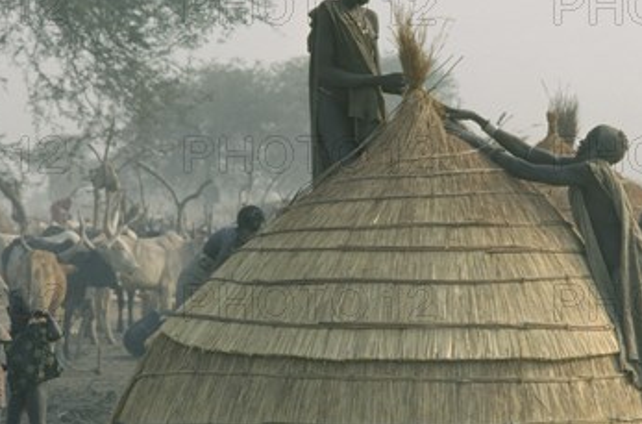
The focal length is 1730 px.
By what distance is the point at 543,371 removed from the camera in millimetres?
8761

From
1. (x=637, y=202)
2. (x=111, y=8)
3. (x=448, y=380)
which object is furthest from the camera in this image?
(x=111, y=8)

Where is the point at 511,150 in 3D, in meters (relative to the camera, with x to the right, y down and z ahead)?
(1.08, -0.35, 9.76)

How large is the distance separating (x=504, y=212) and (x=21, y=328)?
399 centimetres

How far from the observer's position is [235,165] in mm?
71601

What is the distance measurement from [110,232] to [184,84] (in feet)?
10.5

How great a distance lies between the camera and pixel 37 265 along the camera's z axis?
69.2 ft

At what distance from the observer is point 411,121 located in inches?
385

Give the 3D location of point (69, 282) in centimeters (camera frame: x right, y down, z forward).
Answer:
(-339, 95, 2340)

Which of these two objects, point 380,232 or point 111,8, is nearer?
point 380,232

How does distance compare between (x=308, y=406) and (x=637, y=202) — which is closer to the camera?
(x=308, y=406)

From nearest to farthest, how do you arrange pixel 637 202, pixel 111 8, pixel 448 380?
pixel 448 380 < pixel 637 202 < pixel 111 8

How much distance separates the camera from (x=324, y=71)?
10068 mm

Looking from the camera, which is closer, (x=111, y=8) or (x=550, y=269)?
(x=550, y=269)

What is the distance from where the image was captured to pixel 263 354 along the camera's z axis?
8960mm

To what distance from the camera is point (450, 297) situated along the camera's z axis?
887 cm

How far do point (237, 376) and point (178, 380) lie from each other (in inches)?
19.1

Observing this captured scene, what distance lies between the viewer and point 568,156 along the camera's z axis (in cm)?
1011

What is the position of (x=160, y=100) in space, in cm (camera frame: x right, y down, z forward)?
(-263, -181, 2833)

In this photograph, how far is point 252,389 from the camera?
8978 millimetres

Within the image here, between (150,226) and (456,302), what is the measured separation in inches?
1055

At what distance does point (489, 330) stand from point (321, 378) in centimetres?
89

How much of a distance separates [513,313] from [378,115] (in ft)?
6.09
